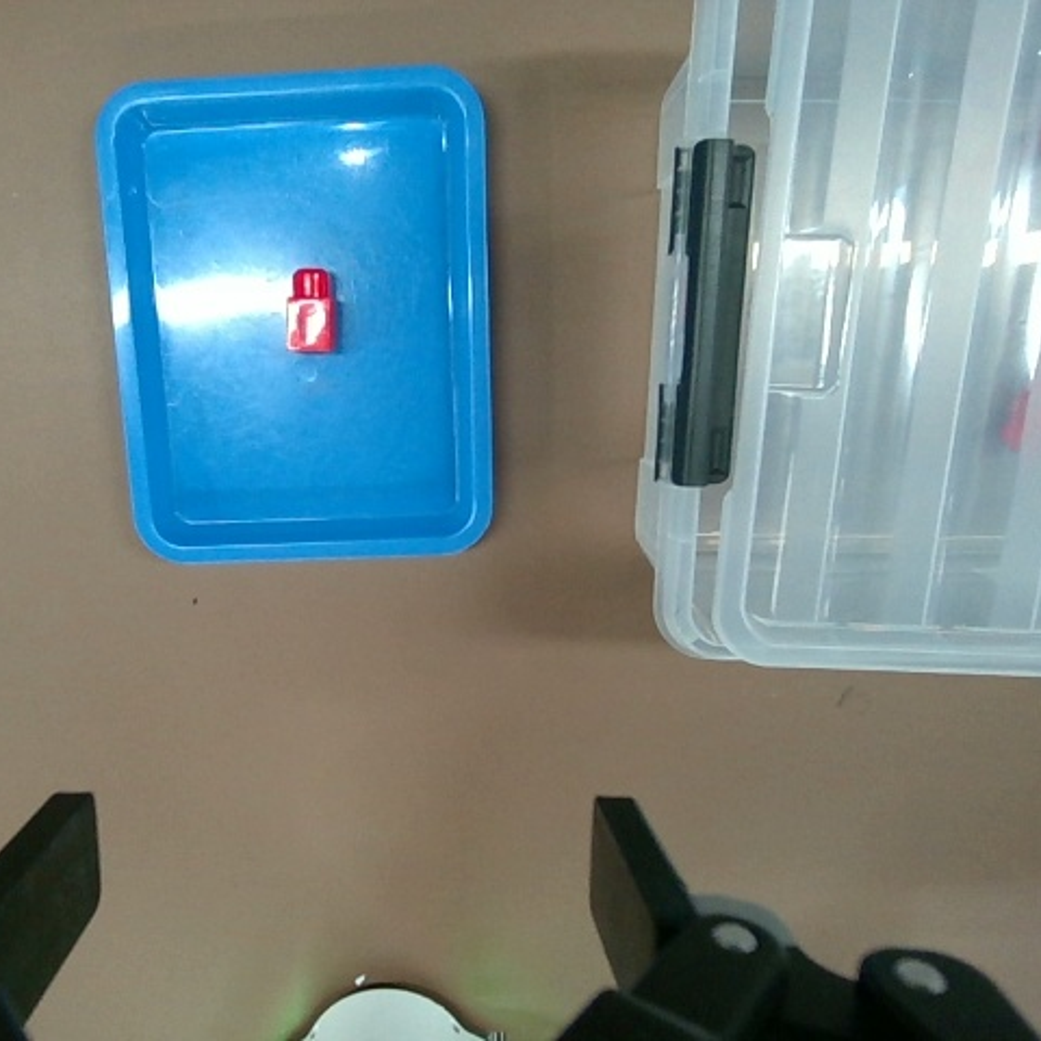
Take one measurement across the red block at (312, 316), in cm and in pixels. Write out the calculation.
Actual size: about 5.8 cm
Edge pixels: (312, 270), (312, 352)
Size in pixels = 352 - 270 = 82 px
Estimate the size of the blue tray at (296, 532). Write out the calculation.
Actual size: about 33.1 cm
Edge pixels: (287, 74), (315, 557)
Size in pixels = sqrt((315 - 287)^2 + (557 - 74)^2) = 484 px
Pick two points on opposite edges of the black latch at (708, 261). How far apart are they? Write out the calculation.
Actual size: about 17.8 cm
Edge pixels: (691, 487), (718, 139)
Size in pixels = sqrt((718 - 691)^2 + (487 - 139)^2) = 349 px
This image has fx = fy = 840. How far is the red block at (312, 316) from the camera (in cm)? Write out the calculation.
Depth = focal length * actual size / size in pixels = 840 * 5.8 / 82 = 59.4 cm
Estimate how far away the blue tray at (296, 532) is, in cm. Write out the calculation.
Depth = focal length * actual size / size in pixels = 840 * 33.1 / 484 = 57.4 cm
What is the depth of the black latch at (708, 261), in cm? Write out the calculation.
Depth = focal length * actual size / size in pixels = 840 * 17.8 / 349 = 42.8 cm
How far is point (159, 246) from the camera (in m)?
0.61
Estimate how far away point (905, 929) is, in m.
0.71
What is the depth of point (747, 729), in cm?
67.6
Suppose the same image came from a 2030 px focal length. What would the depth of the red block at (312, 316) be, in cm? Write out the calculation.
Depth = focal length * actual size / size in pixels = 2030 * 5.8 / 82 = 143.6 cm
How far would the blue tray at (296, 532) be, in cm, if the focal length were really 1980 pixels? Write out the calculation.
Depth = focal length * actual size / size in pixels = 1980 * 33.1 / 484 = 135.4 cm
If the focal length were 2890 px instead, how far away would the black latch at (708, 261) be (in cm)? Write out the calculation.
Depth = focal length * actual size / size in pixels = 2890 * 17.8 / 349 = 147.4 cm
